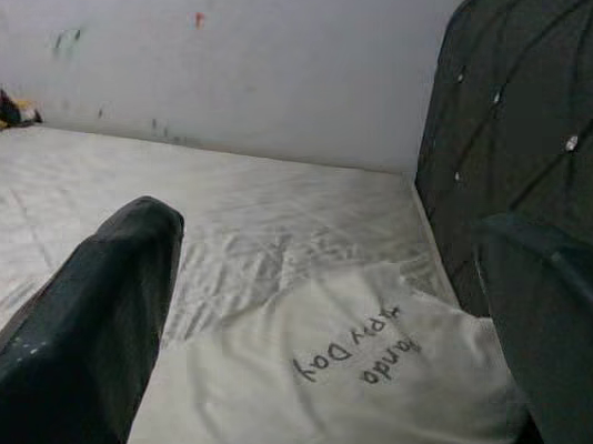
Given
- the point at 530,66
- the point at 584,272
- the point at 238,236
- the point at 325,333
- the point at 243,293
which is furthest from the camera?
the point at 238,236

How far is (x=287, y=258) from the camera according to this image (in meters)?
0.90

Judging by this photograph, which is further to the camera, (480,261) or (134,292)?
(480,261)

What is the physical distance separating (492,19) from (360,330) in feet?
2.26

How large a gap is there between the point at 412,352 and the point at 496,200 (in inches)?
13.25

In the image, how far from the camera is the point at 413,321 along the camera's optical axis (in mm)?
506

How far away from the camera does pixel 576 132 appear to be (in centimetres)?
48.8

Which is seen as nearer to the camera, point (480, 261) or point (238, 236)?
point (480, 261)

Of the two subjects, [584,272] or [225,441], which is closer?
[584,272]

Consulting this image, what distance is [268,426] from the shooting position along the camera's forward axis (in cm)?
36.8

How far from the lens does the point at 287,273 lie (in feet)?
2.79

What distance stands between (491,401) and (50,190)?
3.311ft

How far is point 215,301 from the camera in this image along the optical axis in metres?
0.76

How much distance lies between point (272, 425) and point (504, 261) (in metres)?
0.32

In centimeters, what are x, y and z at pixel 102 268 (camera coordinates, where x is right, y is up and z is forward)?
(-2.9, -0.7, 6.7)

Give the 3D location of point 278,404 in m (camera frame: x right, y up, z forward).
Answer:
(-0.015, -0.152, 0.385)

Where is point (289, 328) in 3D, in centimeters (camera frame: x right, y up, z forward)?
(-0.7, -11.1, 48.0)

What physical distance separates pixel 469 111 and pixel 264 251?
1.608 feet

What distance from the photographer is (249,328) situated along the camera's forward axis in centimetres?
49.4

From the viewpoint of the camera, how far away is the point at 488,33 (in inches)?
33.05

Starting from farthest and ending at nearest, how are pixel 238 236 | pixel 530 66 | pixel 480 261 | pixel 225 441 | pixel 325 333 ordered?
pixel 238 236 → pixel 530 66 → pixel 325 333 → pixel 225 441 → pixel 480 261

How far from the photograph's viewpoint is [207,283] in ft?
2.62

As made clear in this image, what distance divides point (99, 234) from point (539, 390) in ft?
0.27
